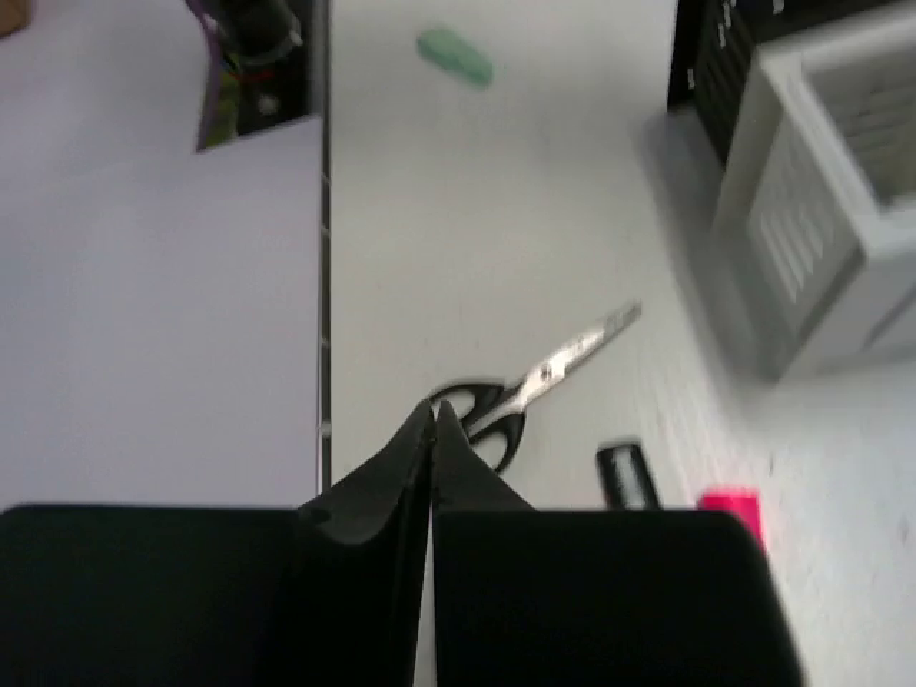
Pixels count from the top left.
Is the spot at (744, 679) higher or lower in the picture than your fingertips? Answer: In the picture, the spot at (744, 679) appears lower than the fingertips.
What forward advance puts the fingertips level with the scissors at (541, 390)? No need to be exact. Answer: Around 11 cm to go.
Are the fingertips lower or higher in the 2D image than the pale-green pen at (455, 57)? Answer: In the 2D image, the fingertips appear lower than the pale-green pen at (455, 57).
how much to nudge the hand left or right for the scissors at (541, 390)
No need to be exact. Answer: Best guess: 5 cm right.
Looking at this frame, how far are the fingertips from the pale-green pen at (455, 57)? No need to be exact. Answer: Distance is 39 cm.
